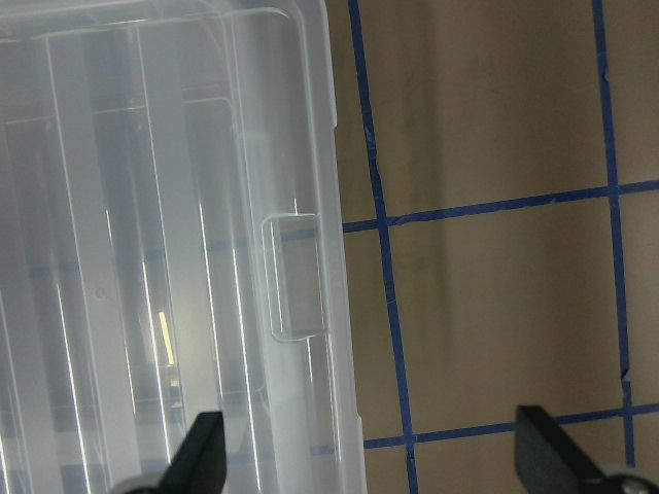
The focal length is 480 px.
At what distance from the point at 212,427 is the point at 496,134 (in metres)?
0.434

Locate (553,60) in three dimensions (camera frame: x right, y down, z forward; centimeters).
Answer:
(22.0, -18.5, 47.3)

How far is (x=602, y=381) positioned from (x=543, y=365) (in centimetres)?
6.7

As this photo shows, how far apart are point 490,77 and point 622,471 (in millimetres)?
447

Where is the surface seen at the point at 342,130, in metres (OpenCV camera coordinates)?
(0.011, -0.119, 0.485)

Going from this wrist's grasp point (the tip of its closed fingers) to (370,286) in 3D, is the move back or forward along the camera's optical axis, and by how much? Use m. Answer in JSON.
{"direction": "forward", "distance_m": 0.343}

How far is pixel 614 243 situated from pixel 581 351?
11.9 centimetres

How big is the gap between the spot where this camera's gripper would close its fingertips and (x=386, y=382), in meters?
0.369

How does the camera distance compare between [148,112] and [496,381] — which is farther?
[496,381]

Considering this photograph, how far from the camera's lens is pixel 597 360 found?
0.509 m

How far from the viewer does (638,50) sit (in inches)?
18.52

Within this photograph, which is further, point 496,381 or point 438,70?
point 496,381

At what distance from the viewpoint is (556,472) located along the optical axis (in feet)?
0.390

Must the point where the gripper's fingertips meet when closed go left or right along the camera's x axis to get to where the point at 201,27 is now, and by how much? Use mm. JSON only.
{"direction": "left", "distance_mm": 134}

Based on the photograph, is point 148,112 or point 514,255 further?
point 514,255

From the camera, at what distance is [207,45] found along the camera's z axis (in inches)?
17.83

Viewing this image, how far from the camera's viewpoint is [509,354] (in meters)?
0.510

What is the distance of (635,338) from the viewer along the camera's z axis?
505mm

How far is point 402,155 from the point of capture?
0.486 meters

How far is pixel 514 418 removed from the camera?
51.8cm

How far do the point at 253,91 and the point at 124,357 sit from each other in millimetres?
304

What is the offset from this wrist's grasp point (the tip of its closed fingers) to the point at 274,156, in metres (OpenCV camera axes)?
(-0.067, -0.145, 0.305)

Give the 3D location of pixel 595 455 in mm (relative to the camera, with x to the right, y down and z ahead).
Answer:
(289, 229, 522)

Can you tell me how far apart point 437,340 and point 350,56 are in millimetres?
305

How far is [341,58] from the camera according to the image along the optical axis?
1.562 feet
